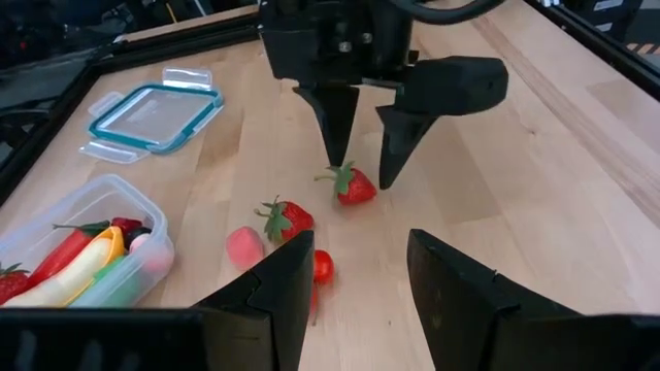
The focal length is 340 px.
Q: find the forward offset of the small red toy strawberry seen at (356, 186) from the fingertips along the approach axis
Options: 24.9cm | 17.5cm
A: 17.5cm
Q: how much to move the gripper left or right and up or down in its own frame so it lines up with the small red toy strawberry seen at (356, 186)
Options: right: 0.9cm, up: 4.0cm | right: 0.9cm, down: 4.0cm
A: right: 0.9cm, down: 4.0cm
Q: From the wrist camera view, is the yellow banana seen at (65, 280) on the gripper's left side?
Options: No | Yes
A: Yes
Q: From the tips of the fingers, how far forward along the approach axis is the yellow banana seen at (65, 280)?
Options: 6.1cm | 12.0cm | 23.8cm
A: 12.0cm
